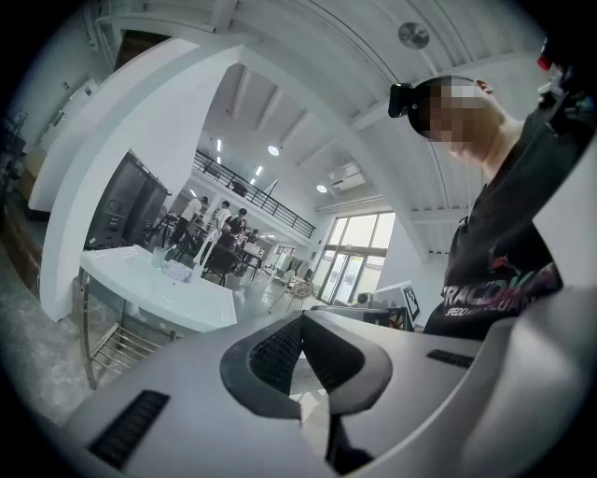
From the lens, pixel column 307, row 200 is about 7.34 m away.
Measured from the camera, the closer of pixel column 377, row 249 and pixel column 242, row 192 is pixel column 377, row 249.
From the camera's viewpoint, the farther of pixel column 357, row 289 and pixel column 321, row 267 is pixel column 321, row 267.
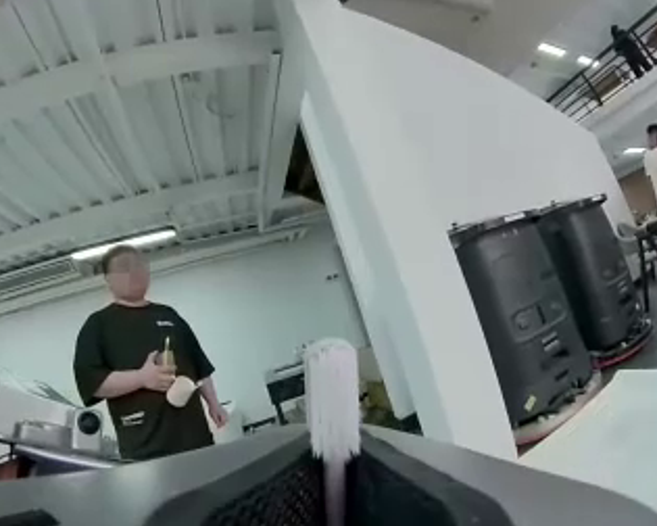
From the lens, pixel column 386, row 307 is about 1.11 m away.
Measured from the camera, the closer of pixel column 240, row 72 and pixel column 585, row 59 is pixel column 240, row 72.
From the camera's viewpoint, the farther of pixel column 447, row 151 and pixel column 234, row 426 is pixel column 234, row 426.
